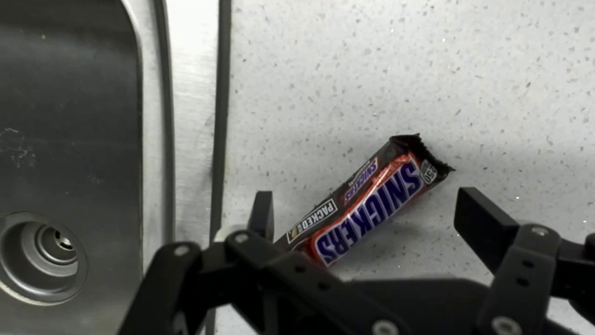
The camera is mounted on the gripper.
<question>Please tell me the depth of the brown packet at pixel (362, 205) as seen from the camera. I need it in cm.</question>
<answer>18.2 cm</answer>
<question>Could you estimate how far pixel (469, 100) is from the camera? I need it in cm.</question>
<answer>19.1 cm</answer>
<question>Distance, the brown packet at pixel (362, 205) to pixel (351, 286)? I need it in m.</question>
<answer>0.102 m</answer>
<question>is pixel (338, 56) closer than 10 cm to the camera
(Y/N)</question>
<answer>N</answer>
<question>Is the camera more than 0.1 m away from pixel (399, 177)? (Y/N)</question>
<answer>Y</answer>
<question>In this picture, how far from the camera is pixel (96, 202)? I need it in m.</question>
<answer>0.354 m</answer>
